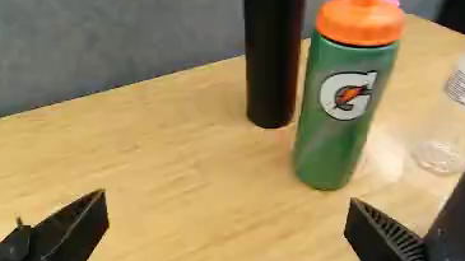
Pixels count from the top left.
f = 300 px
Grasp planning: width of the white logo at (345, 92)?
1.8 inches
